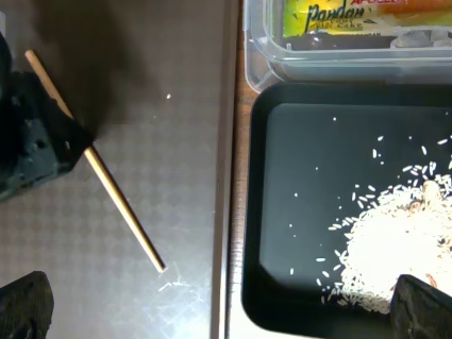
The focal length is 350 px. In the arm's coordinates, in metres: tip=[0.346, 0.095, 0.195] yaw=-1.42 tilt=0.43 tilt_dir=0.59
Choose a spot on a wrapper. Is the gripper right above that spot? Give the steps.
Wrapper: at (380, 14)
Where the gripper would land: (262, 209)
Offset right in the image: about 0.083 m
Offset up in the image: about 0.145 m
Image right, in the arm's axes = (cos(yaw), sin(yaw)) = (cos(-1.42), sin(-1.42)) = (0.150, -0.989)
Image up, in the arm's axes = (-sin(yaw), cos(yaw)) = (0.989, 0.150)
Move = offset right * image right + offset up * image up = 0.083 * (0.150, -0.989) + 0.145 * (0.989, 0.150) = (0.156, -0.060) m
New position = tip + move = (0.346, 0.095) + (0.156, -0.060) = (0.502, 0.035) m
Distance to move = sqrt(0.156^2 + (-0.060)^2) = 0.167 m
Lined up (within 0.02 m)? 0.167 >= 0.02, so no
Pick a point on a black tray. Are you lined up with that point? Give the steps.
Black tray: at (306, 306)
Where the gripper would land: (262, 209)
Offset right in the image: about 0.039 m
Offset up in the image: about -0.082 m
Image right, in the arm's axes = (cos(yaw), sin(yaw)) = (cos(-1.42), sin(-1.42)) = (0.150, -0.989)
Image up, in the arm's axes = (-sin(yaw), cos(yaw)) = (0.989, 0.150)
Move = offset right * image right + offset up * image up = 0.039 * (0.150, -0.989) + (-0.082) * (0.989, 0.150) = (-0.075, -0.051) m
New position = tip + move = (0.346, 0.095) + (-0.075, -0.051) = (0.271, 0.044) m
Distance to move = sqrt((-0.075)^2 + (-0.051)^2) = 0.091 m
Lined up (within 0.02 m)? 0.091 >= 0.02, so no
